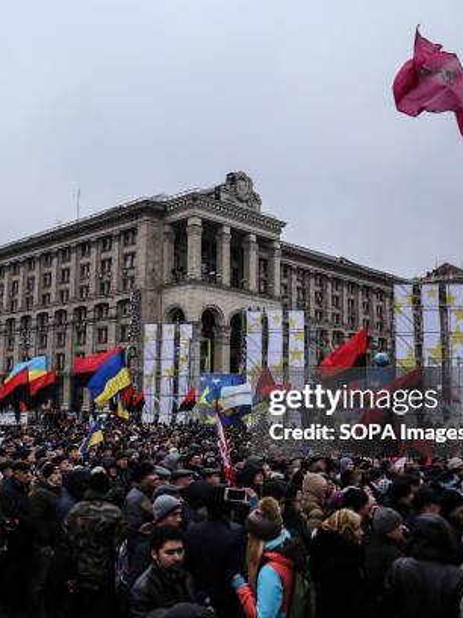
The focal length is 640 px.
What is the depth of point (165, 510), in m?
5.07
